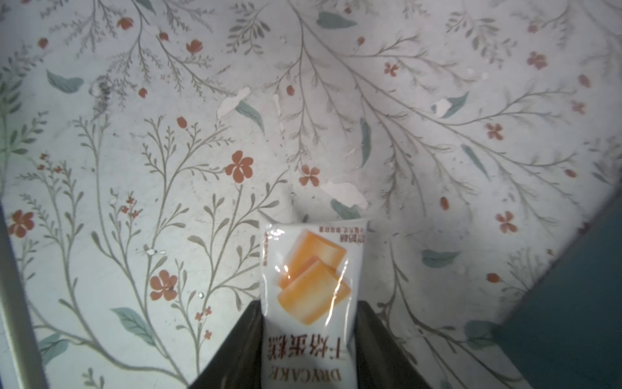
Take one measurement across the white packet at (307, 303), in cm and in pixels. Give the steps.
Physical span ≈ 3.8 cm
Edges: (261, 302), (356, 305)
Span in pixels = √((356 − 261)² + (305 − 302)²) = 95 px
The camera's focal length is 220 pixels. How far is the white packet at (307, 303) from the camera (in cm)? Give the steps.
Distance = focal length × physical span / span in pixels = 220 × 3.8 / 95 = 8.8 cm
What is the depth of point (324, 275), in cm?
8.6
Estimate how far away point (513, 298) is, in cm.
13.4
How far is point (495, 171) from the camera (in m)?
0.155
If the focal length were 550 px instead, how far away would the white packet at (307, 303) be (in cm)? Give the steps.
Distance = focal length × physical span / span in pixels = 550 × 3.8 / 95 = 22.0 cm
